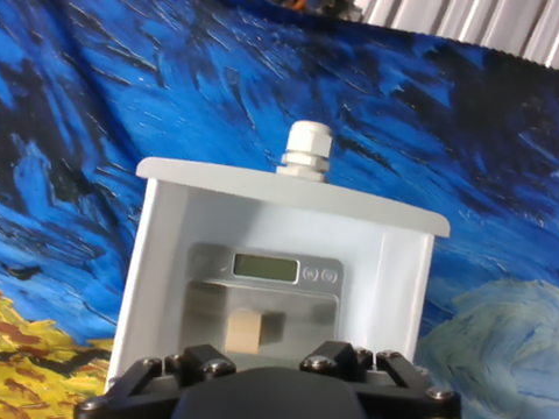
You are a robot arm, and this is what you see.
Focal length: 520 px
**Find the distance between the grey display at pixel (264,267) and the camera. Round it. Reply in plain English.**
Looking through the camera, the grey display at pixel (264,267) is about 35 centimeters away.

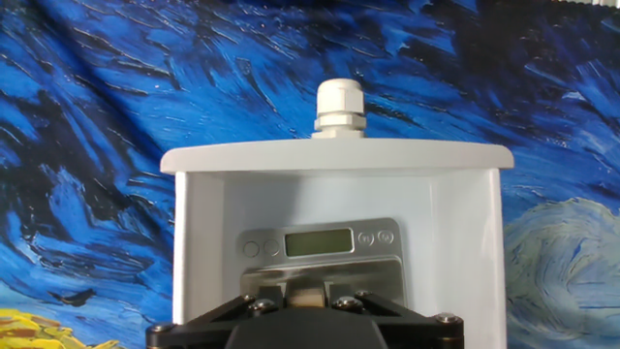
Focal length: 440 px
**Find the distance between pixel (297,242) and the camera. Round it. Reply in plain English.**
Looking through the camera, pixel (297,242) is about 28 centimeters away.

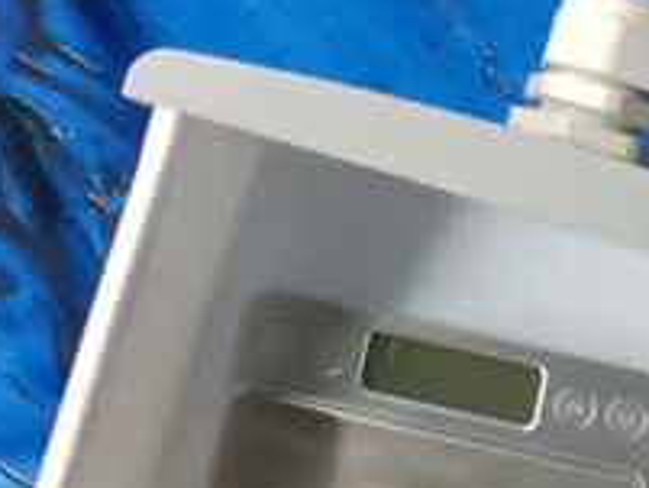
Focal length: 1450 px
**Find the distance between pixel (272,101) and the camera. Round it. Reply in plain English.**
Looking through the camera, pixel (272,101) is about 28 centimeters away.

